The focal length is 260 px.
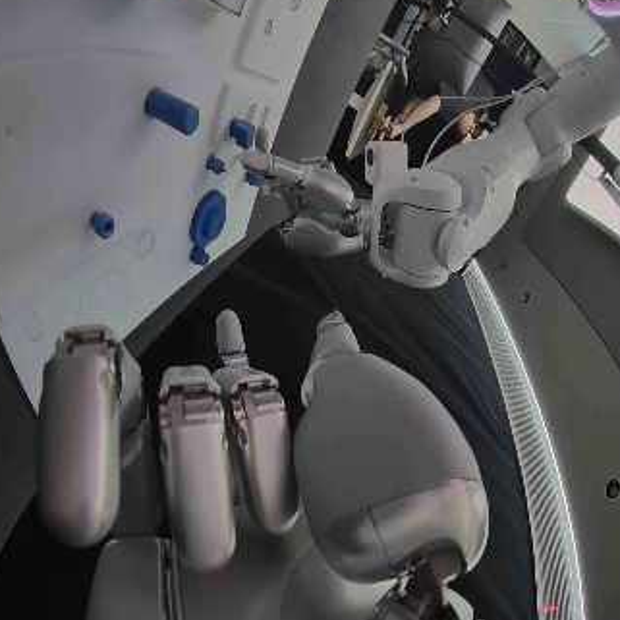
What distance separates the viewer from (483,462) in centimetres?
100.5

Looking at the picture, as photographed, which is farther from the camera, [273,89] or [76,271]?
[273,89]

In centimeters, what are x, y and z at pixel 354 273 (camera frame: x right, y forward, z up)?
(25.1, 146.9, 16.8)

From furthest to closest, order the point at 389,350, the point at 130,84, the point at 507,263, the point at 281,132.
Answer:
1. the point at 507,263
2. the point at 389,350
3. the point at 281,132
4. the point at 130,84

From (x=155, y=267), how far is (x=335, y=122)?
0.613 meters

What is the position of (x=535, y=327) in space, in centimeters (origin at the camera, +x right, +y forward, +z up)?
(176.5, 159.7, -6.5)

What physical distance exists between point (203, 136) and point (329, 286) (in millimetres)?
1059

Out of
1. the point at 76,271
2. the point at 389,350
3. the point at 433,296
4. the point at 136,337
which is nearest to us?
the point at 76,271

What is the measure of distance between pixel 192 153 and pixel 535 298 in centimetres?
248.8

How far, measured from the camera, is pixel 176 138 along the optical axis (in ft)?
0.584

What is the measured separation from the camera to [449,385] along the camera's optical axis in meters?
1.249

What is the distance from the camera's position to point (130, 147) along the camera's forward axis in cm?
13.6

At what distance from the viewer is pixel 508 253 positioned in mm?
2322

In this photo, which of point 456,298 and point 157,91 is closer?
point 157,91

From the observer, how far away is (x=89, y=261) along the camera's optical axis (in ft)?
0.504

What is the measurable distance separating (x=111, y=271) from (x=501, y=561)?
1.377 metres

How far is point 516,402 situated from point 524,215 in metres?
1.843

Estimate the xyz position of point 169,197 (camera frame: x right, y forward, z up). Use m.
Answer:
(-0.128, 0.212, 0.084)

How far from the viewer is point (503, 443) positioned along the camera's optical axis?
3.840 ft

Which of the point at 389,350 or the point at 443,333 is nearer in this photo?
the point at 389,350

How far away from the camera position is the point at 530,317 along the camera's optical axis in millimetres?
1700

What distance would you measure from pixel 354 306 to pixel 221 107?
1.100 meters

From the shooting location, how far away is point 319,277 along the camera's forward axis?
1.236 metres
